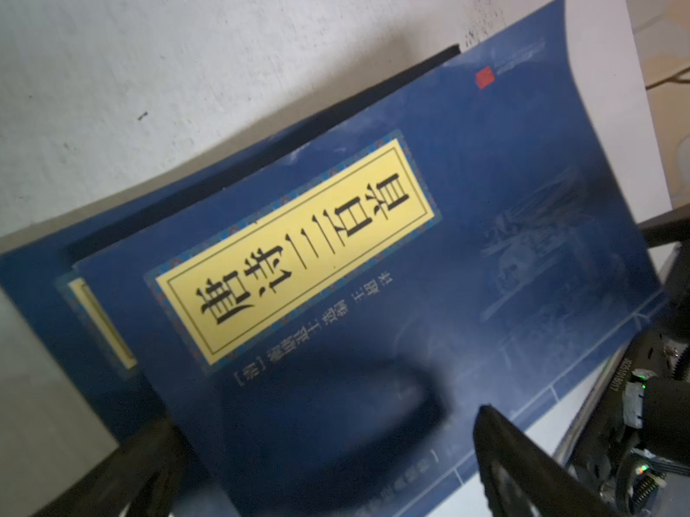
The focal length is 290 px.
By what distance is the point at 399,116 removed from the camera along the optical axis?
0.11m

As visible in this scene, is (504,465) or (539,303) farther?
(539,303)

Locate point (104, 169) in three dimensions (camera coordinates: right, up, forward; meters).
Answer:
(-0.080, 0.027, 0.091)

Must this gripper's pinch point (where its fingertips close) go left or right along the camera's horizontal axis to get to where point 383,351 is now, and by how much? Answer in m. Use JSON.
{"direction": "right", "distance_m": 0.019}

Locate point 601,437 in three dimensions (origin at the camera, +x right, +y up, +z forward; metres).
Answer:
(0.205, -0.134, 0.241)

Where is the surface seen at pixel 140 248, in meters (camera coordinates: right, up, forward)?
(-0.066, 0.003, 0.089)

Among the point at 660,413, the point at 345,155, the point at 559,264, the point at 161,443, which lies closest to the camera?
the point at 161,443

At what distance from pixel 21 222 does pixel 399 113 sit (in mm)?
129

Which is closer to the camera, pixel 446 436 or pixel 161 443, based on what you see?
pixel 161 443

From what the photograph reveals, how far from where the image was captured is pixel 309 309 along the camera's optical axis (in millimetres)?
102

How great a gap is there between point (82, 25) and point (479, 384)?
18.7 centimetres

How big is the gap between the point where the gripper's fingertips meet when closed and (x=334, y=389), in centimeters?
1.2

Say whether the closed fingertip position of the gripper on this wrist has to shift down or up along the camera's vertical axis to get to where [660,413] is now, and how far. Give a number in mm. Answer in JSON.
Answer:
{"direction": "down", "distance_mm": 68}

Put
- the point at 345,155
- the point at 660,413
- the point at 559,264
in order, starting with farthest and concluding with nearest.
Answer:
the point at 660,413 → the point at 559,264 → the point at 345,155

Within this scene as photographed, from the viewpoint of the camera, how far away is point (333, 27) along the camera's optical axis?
0.14 m

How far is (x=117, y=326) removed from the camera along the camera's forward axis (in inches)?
3.44

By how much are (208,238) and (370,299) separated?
0.197 feet

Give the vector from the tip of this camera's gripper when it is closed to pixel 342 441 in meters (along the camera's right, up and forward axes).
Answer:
(0.004, -0.014, 0.013)

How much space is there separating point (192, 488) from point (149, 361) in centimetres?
4.4

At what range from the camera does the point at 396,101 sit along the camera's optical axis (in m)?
0.11

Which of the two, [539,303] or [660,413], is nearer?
[539,303]

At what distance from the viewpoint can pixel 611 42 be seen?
1.031 feet

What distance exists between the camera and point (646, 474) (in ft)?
0.86

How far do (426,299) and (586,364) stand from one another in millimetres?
78

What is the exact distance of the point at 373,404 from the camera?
111 millimetres

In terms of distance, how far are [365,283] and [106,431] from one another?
98 mm

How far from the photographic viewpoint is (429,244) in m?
0.11
